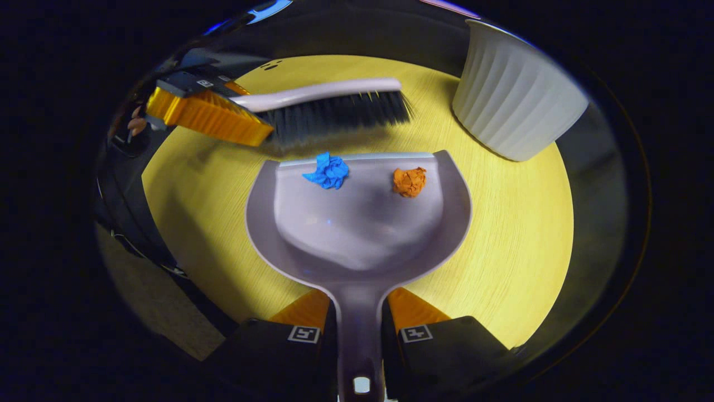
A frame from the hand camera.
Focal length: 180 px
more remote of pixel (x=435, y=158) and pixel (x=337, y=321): Pixel (x=435, y=158).
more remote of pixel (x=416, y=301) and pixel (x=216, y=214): Pixel (x=216, y=214).
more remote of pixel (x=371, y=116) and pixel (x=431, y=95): Pixel (x=431, y=95).
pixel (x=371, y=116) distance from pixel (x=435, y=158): 9.2 cm.
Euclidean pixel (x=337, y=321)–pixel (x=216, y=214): 22.8 cm.
